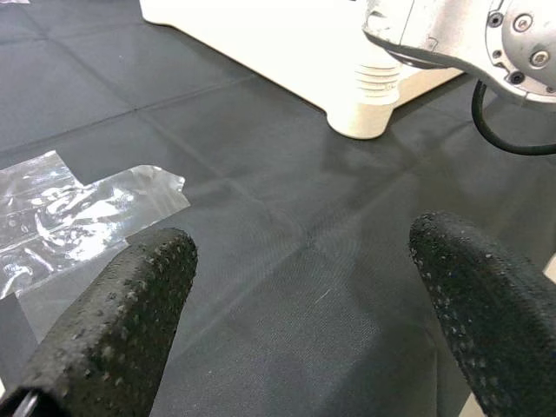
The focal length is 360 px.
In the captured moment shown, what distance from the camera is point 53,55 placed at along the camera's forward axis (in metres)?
0.33

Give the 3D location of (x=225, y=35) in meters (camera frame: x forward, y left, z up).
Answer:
(0.370, 0.059, 0.184)

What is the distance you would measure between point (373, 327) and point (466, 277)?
9.5cm

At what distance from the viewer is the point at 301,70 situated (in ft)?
1.05

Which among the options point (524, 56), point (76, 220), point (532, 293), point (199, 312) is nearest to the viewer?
point (532, 293)

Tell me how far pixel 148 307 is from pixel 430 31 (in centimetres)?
13.8

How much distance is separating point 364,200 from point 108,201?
0.512 feet

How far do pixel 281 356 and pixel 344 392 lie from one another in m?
0.03

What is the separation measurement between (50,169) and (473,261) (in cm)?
23.6

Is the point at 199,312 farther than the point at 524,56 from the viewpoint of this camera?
Yes

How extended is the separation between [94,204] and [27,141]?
0.281 ft

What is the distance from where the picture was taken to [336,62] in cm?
28.2

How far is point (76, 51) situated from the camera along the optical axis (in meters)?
0.34

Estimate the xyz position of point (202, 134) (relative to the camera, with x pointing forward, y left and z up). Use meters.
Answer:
(0.264, 0.059, 0.056)

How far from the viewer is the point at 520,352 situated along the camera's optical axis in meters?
0.06

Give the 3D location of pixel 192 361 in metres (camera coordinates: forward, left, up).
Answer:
(0.144, 0.036, -0.062)

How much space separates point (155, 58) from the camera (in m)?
0.35

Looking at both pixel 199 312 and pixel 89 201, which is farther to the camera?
pixel 89 201

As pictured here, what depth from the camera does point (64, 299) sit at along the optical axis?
15.8cm

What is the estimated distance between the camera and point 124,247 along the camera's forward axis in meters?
0.18

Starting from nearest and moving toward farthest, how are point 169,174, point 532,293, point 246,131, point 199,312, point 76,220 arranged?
point 532,293 → point 199,312 → point 76,220 → point 169,174 → point 246,131

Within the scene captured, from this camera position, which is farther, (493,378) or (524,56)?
(524,56)

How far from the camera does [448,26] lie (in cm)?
13.2
